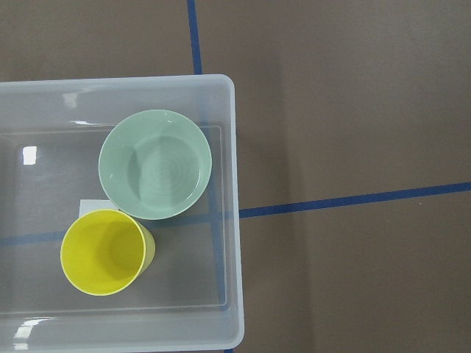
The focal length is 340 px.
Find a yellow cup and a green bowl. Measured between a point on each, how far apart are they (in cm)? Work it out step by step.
Yellow cup: at (103, 251), depth ≈ 37.3 cm
Green bowl: at (154, 164), depth ≈ 40.7 cm
Offset in the image plane ≈ 10.7 cm
Depth offset = 40.7 − 37.3 = 3.4 cm
Straight-line distance = √(offset in the image plane² + depth offset²) = √(10.7² + 3.4²) = 11.2 cm
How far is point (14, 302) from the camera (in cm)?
37.7
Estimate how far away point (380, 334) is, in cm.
37.4
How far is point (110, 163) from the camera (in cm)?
38.5
